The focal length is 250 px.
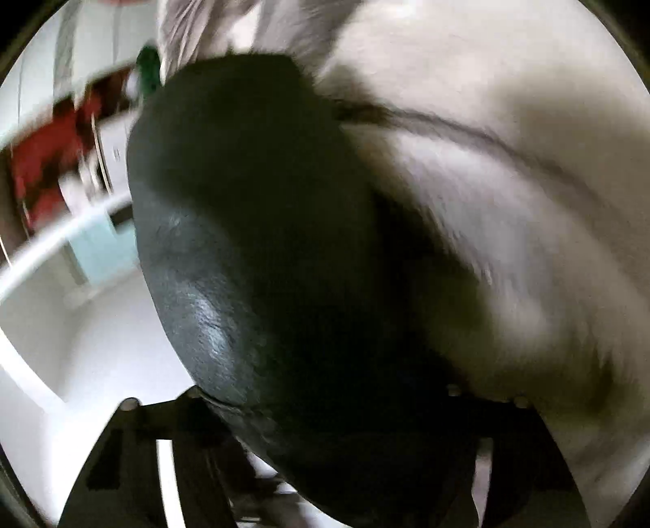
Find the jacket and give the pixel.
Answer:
[264,264]

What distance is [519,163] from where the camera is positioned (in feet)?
0.24

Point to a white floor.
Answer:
(81,366)
